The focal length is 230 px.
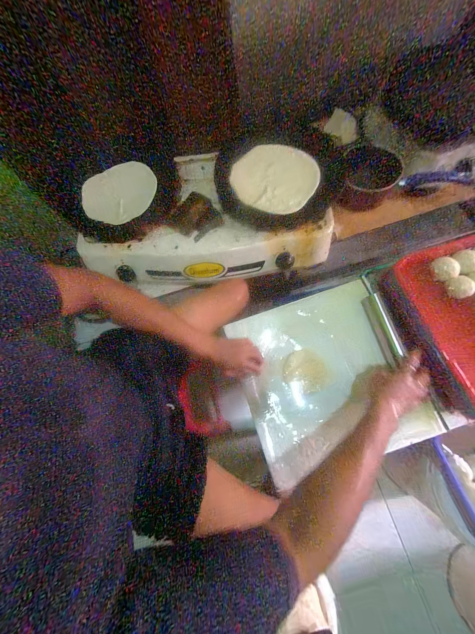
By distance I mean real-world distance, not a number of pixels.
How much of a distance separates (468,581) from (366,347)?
769 mm

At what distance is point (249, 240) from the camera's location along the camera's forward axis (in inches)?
23.49

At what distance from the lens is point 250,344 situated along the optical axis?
0.547 m

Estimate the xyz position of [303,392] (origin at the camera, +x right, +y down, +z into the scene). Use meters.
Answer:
(0.157, 0.179, 0.542)

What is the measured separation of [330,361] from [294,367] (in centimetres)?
8.7

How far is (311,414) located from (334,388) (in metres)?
0.077

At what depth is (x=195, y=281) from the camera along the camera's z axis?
65.7cm

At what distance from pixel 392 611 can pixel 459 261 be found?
99.5 centimetres

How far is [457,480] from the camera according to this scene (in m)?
0.577

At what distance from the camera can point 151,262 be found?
0.629 metres

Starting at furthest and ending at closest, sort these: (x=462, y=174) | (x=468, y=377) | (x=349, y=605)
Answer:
(x=349, y=605)
(x=462, y=174)
(x=468, y=377)

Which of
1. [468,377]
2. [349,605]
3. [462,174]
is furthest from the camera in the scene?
[349,605]

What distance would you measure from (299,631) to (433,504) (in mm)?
484

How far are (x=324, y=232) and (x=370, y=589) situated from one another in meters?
1.128

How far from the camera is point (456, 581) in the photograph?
0.664 meters

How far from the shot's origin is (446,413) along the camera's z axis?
0.480 metres

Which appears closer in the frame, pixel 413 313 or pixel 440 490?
pixel 413 313

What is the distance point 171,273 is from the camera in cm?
64.4

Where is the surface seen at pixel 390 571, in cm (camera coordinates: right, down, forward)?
(49.9, 83.0, 74.6)

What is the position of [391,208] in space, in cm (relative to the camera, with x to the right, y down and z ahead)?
(45.0, -31.6, 66.6)

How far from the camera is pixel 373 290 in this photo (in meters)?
0.560

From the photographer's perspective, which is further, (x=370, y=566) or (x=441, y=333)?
(x=370, y=566)
